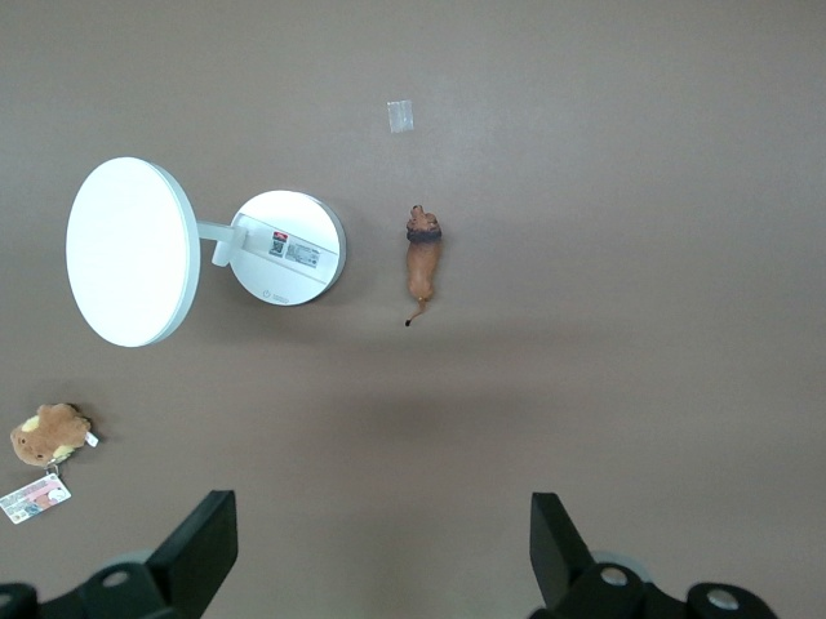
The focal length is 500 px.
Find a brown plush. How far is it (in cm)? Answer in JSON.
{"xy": [47, 439], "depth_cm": 56.4}
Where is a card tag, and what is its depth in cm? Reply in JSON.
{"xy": [44, 493], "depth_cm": 60.9}
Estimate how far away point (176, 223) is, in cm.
29.1
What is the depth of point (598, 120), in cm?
50.3
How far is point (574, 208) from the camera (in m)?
0.520
